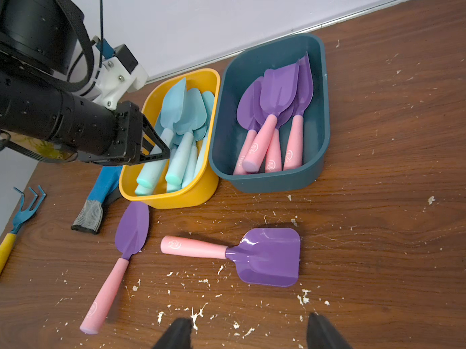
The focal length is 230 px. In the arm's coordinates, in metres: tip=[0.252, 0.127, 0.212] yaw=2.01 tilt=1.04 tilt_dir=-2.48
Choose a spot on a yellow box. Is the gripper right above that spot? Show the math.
Yellow box: at (203, 78)
Spot straight below the gripper: (304, 341)
Error right in the picture ≈ -0.125 m
Error up in the picture ≈ 0.401 m
Picture right, in the arm's axes = (cos(yaw), sin(yaw)) = (cos(2.01), sin(2.01)) = (-0.425, 0.905)
Picture up, in the arm's axes = (-sin(yaw), cos(yaw)) = (-0.905, -0.425)
Move = error right × picture right + error up × picture up = -0.125 × (-0.425, 0.905) + 0.401 × (-0.905, -0.425) = (-0.310, -0.284) m
New position = tip + move = (0.252, 0.127) + (-0.310, -0.284) = (-0.058, -0.157) m
Distance to move = √((-0.310)² + (-0.284)²) = 0.420 m
Lined up (within 0.02 m)? 0.420 ≥ 0.02, so no
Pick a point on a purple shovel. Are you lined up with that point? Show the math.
Purple shovel: at (265, 257)
Spot straight below the gripper: (304, 341)
Error right in the picture ≈ -0.035 m
Error up in the picture ≈ 0.090 m
Picture right, in the arm's axes = (cos(yaw), sin(yaw)) = (cos(2.01), sin(2.01)) = (-0.425, 0.905)
Picture up, in the arm's axes = (-sin(yaw), cos(yaw)) = (-0.905, -0.425)
Move = error right × picture right + error up × picture up = -0.035 × (-0.425, 0.905) + 0.090 × (-0.905, -0.425) = (-0.067, -0.070) m
New position = tip + move = (0.252, 0.127) + (-0.067, -0.070) = (0.185, 0.057) m
Distance to move = √((-0.067)² + (-0.070)²) = 0.097 m
Lined up (within 0.02 m)? 0.097 ≥ 0.02, so no
